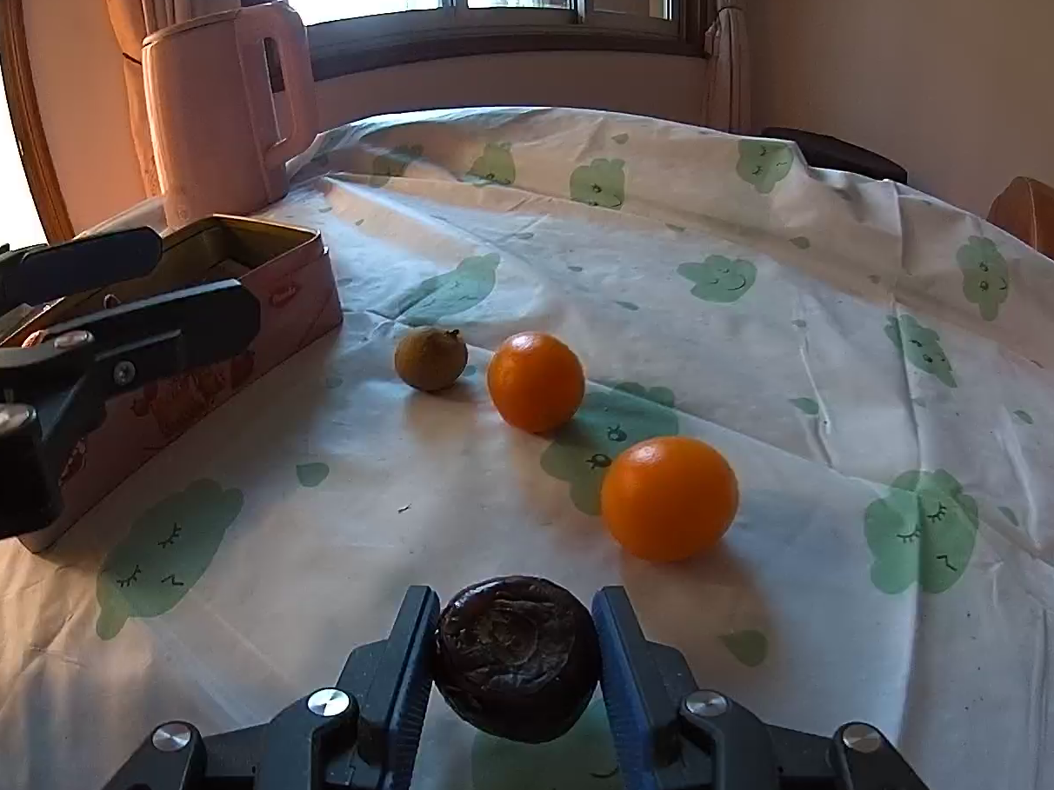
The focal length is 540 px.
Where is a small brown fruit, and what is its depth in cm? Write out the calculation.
Pixel: (430, 360)
Opposite edges: (394, 359), (467, 359)
Apparent size = 467 - 394 = 73 px
Actual size ≈ 2.8 cm
Depth = focal length · actual size / apparent size = 540 · 2.8 / 73 = 20.7 cm
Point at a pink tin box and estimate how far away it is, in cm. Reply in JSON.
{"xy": [280, 262], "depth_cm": 21.4}
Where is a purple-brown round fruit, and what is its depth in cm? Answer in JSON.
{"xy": [516, 661], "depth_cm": 10.0}
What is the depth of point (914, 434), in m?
0.17
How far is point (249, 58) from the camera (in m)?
0.34
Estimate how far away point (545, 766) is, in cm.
11.0
